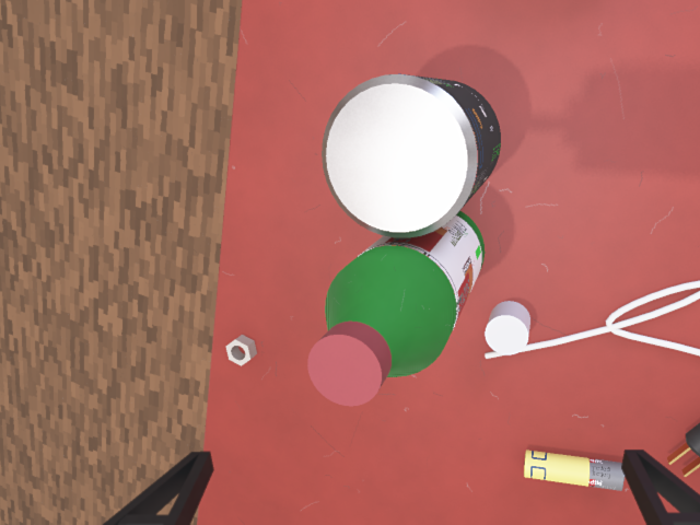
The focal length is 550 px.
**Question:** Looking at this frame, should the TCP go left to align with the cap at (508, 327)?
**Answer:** no

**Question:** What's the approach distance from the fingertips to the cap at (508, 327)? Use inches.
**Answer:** 8.8 in

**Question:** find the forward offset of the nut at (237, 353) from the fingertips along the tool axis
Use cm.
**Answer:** 28.9 cm

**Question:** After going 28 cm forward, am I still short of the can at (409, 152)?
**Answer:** no

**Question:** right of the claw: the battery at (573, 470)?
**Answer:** yes

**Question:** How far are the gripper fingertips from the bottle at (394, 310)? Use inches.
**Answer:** 5.1 in

